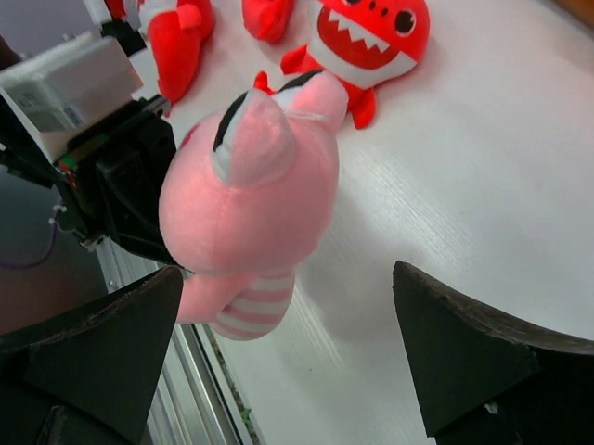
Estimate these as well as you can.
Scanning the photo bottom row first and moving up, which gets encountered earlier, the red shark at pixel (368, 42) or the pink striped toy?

the pink striped toy

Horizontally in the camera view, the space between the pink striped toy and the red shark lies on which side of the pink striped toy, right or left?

right

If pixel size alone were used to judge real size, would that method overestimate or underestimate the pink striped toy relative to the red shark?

overestimate

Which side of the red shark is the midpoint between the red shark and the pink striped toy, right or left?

left

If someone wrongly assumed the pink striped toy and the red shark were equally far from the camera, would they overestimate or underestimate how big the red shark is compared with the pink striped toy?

underestimate

